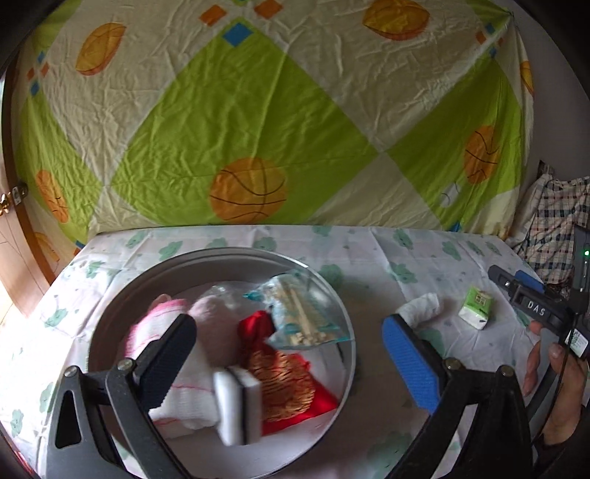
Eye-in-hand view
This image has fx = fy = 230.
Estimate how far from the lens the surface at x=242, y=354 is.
19.5cm

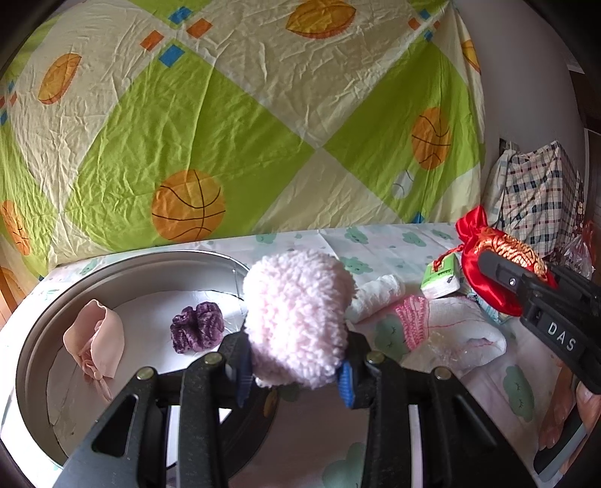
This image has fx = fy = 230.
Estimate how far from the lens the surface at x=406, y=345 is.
19.6cm

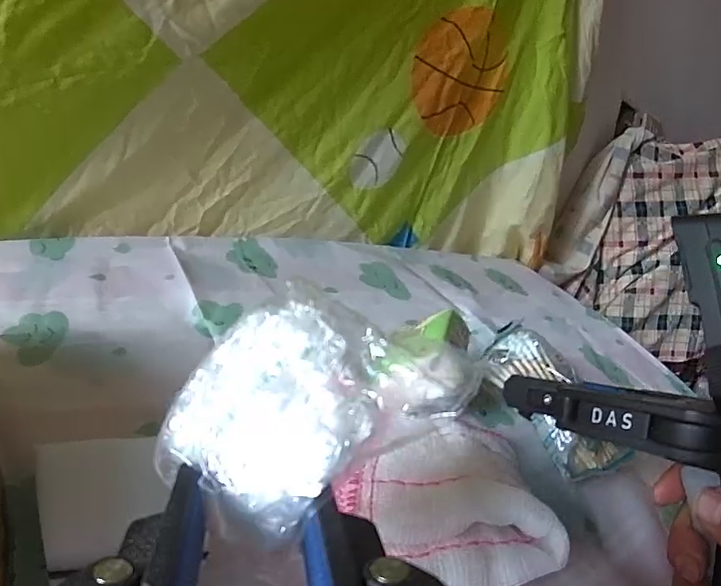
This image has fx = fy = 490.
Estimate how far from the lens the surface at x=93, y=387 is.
22.0cm

